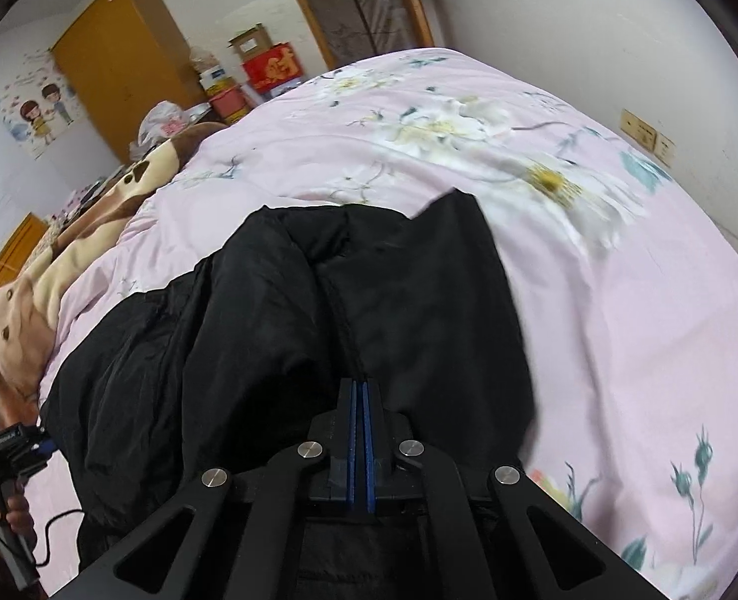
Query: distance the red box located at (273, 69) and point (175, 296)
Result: 2.359 metres.
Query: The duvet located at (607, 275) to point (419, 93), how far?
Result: 0.443 metres.
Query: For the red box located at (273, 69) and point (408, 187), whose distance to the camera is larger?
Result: The red box located at (273, 69).
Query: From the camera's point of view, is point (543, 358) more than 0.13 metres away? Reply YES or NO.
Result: YES.
